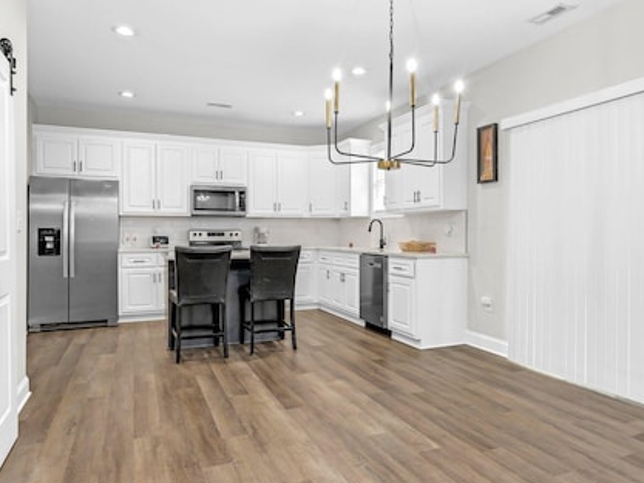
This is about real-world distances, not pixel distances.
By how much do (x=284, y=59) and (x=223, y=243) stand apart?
301cm

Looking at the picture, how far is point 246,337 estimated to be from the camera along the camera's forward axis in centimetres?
480

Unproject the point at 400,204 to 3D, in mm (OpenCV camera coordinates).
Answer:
(917, -429, 5401)

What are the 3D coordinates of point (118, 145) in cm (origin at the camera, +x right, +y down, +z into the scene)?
(-257, -121, 602)

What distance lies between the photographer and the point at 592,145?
342 centimetres

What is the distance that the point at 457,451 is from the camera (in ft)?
7.89

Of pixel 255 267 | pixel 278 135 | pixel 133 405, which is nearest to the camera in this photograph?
pixel 133 405

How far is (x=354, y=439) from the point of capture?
2574mm

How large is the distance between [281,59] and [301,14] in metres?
0.96

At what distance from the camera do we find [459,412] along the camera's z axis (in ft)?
9.60

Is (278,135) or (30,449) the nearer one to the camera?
(30,449)

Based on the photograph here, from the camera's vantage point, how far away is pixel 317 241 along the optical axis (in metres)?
7.49

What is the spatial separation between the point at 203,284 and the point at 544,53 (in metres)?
3.50

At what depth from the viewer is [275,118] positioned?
6.76 metres

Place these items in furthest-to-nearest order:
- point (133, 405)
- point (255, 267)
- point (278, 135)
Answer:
point (278, 135), point (255, 267), point (133, 405)

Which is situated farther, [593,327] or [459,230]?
[459,230]

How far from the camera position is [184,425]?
278cm

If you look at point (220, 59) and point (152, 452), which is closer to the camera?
point (152, 452)

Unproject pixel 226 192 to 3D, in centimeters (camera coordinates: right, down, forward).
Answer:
(-132, -68, 653)

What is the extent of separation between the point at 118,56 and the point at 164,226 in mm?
2617

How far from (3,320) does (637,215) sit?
3789 mm

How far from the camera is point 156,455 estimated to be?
2394 mm

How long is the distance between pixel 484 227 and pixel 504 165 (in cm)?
62
